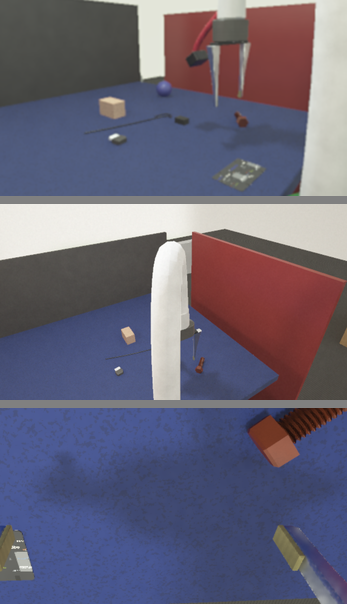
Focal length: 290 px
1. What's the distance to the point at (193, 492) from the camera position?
~19.7 centimetres
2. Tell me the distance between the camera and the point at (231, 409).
~16.6 centimetres
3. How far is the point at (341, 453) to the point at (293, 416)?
~5.6 centimetres
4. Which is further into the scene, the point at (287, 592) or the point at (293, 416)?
the point at (287, 592)
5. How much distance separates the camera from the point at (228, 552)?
~23.8 centimetres
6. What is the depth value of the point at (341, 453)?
~19.7 centimetres
